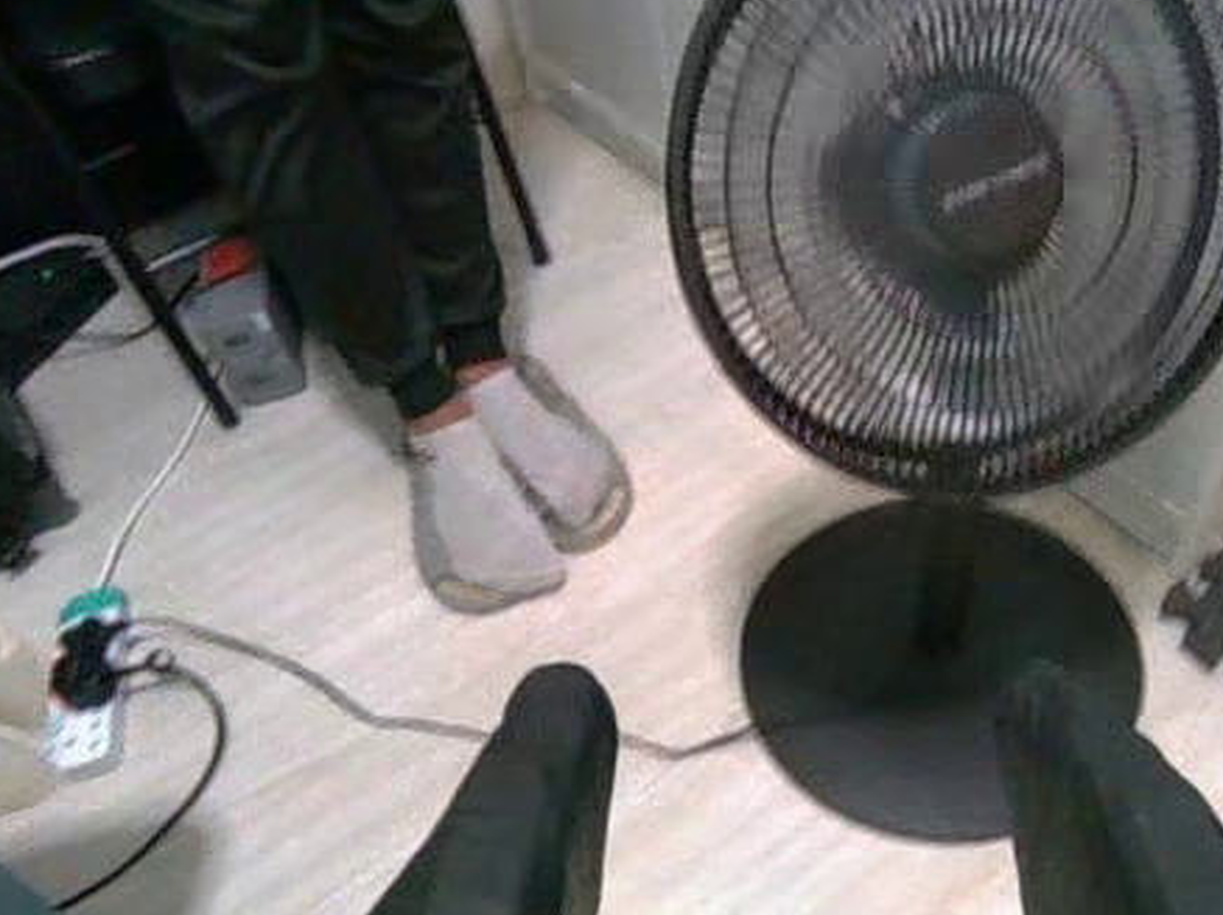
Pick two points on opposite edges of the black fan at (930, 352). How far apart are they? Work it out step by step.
Real size ≈ 26.7 cm
Endpoints: (717, 352), (1218, 352)
Size in the image = 1218 - 717 = 501 px
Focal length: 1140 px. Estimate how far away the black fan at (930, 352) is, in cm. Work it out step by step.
Distance = focal length × real size / size in the image = 1140 × 26.7 / 501 = 60.8 cm
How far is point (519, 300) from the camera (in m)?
1.248
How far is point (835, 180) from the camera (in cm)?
56.4
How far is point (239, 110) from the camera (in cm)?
81.6
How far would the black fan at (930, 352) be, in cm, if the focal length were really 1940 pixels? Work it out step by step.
Distance = focal length × real size / size in the image = 1940 × 26.7 / 501 = 103.4 cm
